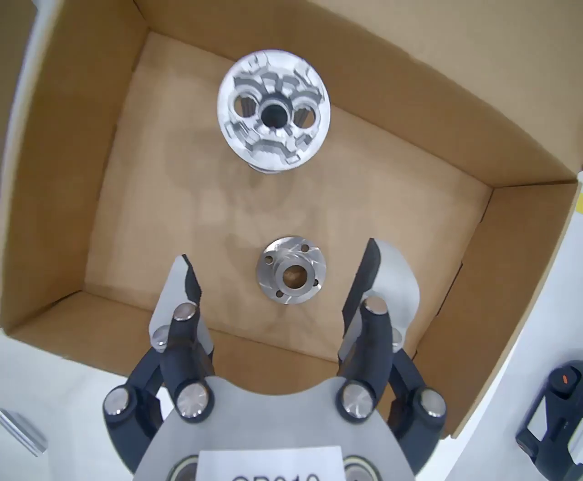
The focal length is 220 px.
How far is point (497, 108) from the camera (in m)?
0.113
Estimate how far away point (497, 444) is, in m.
1.057
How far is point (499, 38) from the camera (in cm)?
10.4
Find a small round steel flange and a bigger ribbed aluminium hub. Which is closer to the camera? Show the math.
Small round steel flange: at (292, 273), depth ≈ 18.5 cm
Bigger ribbed aluminium hub: at (273, 119), depth ≈ 10.8 cm
Depths: 10.8 < 18.5
Closer: bigger ribbed aluminium hub
